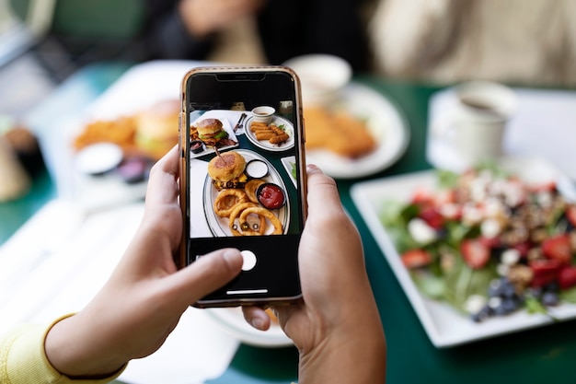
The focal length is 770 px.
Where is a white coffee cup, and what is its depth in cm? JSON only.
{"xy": [479, 120], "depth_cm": 80.2}
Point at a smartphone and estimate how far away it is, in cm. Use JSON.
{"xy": [243, 179], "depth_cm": 52.8}
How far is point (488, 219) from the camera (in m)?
0.72
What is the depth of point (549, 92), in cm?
90.2
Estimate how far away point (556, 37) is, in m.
0.98
